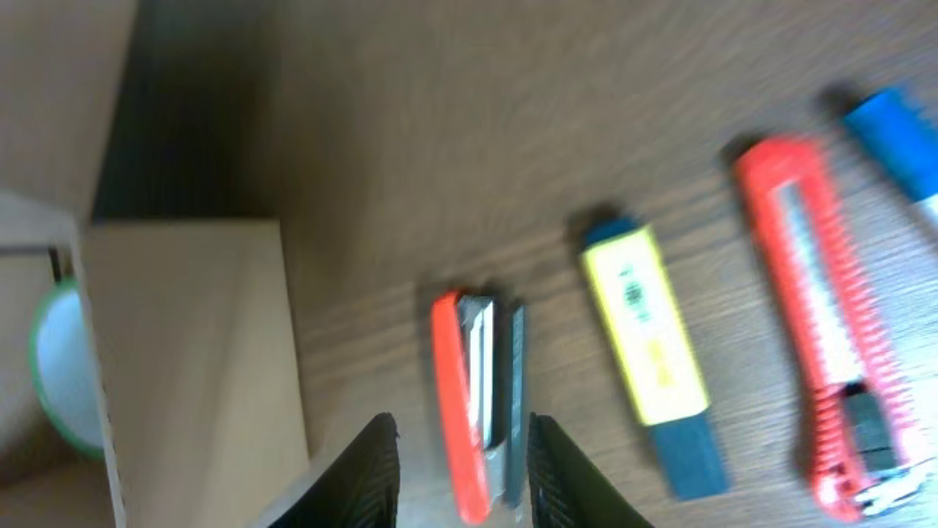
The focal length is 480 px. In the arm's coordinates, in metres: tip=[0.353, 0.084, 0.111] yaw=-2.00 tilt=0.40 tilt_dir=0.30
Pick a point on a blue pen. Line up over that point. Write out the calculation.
Blue pen: pixel (887, 123)
Going straight down, the gripper lands at: (541, 307)
Offset right in the picture ≈ 0.116 m
Offset up in the picture ≈ 0.073 m
Picture right, in the arm's axes = (cos(yaw), sin(yaw)) = (cos(-2.00), sin(-2.00)) = (-0.416, -0.909)
Picture up, in the arm's axes = (-sin(yaw), cos(yaw)) = (0.909, -0.416)
Move = offset right · picture right + offset up · picture up = 0.116 · (-0.416, -0.909) + 0.073 · (0.909, -0.416) = (0.018, -0.136) m
Target = tip + move = (0.353, 0.084) + (0.018, -0.136) = (0.371, -0.052) m
Length of the move = √(0.018² + (-0.136)²) = 0.137 m
Lined up already (within 0.02 m)? 0.137 ≥ 0.02, so no
